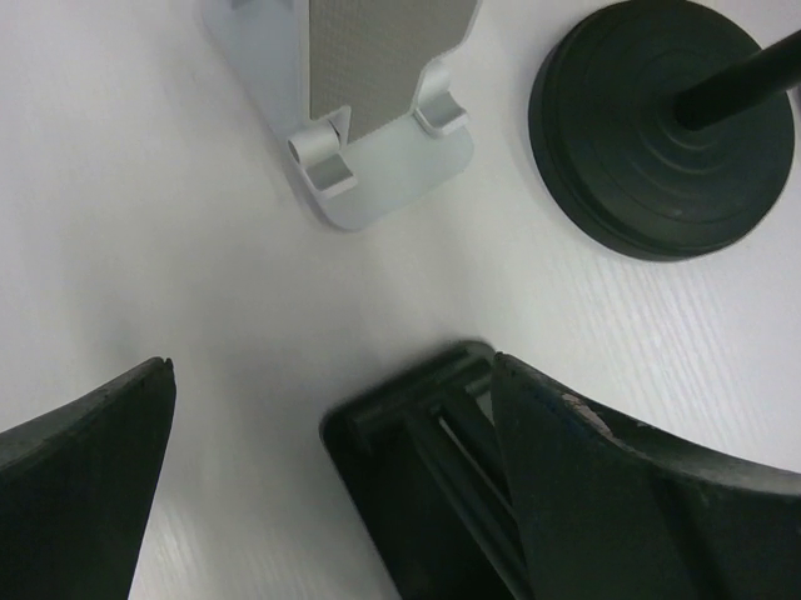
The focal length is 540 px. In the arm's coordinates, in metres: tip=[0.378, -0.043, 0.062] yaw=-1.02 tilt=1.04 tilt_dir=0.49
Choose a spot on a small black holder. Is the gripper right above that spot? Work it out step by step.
Small black holder: pixel (663, 121)
Spot straight below the gripper: (318, 373)
Offset right in the picture ≈ 0.137 m
Offset up in the picture ≈ 0.098 m
Picture right, in the arm's axes = (cos(yaw), sin(yaw)) = (cos(-1.02), sin(-1.02)) = (0.523, -0.852)
Picture up, in the arm's axes = (-sin(yaw), cos(yaw)) = (0.852, 0.523)
Move = offset right × picture right + offset up × picture up = 0.137 × (0.523, -0.852) + 0.098 × (0.852, 0.523) = (0.155, -0.065) m
Target = tip + move = (0.378, -0.043) + (0.155, -0.065) = (0.533, -0.108) m
Length of the move = √(0.155² + (-0.065)²) = 0.168 m
Lined up (within 0.02 m)? 0.168 ≥ 0.02, so no
